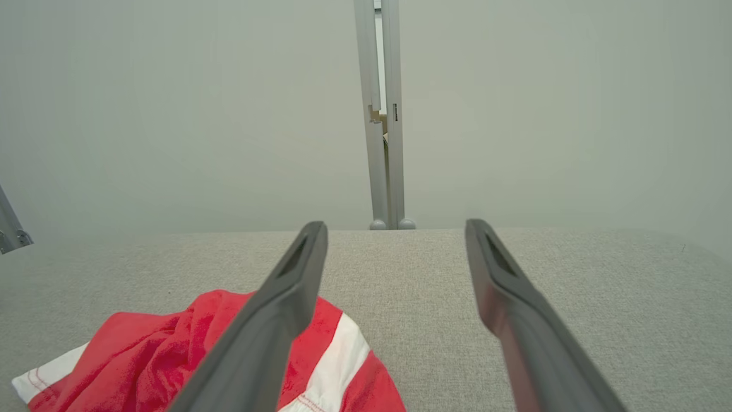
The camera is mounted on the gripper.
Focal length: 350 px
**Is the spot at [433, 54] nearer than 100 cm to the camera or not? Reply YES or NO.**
YES

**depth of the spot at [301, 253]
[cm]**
9.6 cm

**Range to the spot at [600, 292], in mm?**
335 mm

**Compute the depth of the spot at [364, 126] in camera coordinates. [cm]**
72.8 cm

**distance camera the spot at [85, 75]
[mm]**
756 mm

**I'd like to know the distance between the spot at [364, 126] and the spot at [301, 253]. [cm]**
65.7 cm

